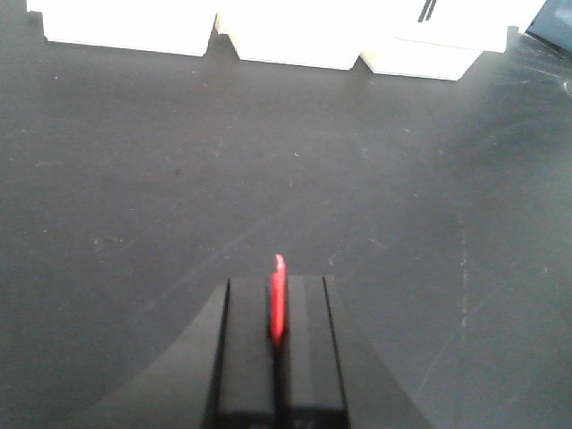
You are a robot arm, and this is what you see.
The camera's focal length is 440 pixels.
Which is closer to where the photo was taken from, point 506,275 or point 528,135? -> point 506,275
Is it the case that point 493,39 is closer to the camera than point 391,292? -> no
17 centimeters: is point 422,340 farther than that from the camera? -> yes
please estimate depth for point 283,384
Report lengths in cm. -> 7.8 centimeters
Depth of point 414,391 from the viewer? Report lengths in cm. -> 22.7 centimeters
